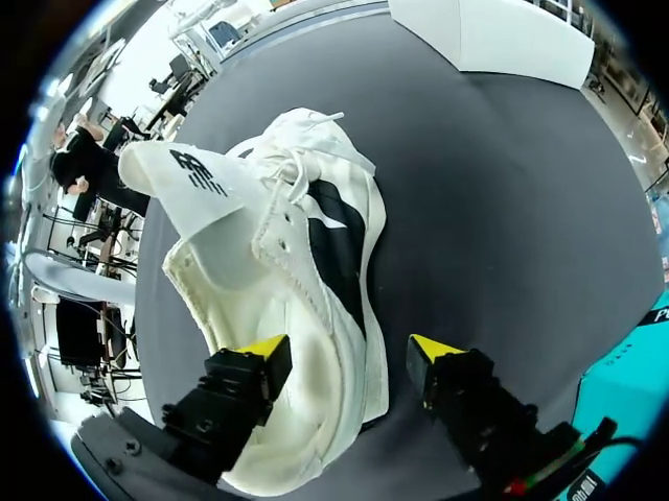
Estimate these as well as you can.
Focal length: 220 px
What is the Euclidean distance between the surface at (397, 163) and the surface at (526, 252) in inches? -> 5.5 in
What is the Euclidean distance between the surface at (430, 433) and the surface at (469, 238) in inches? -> 6.4 in
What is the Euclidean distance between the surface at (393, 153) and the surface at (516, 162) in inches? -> 5.0 in
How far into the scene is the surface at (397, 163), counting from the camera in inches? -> 7.4 in
